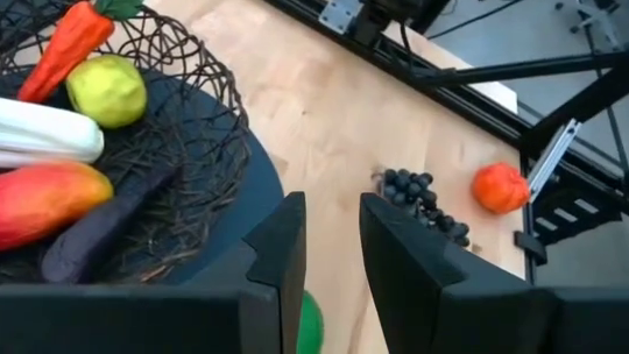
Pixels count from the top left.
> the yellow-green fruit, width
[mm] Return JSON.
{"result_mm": 70}
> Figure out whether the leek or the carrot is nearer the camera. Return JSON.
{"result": "leek"}
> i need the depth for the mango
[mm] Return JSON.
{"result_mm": 286}
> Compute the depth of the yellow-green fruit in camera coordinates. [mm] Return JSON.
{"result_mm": 360}
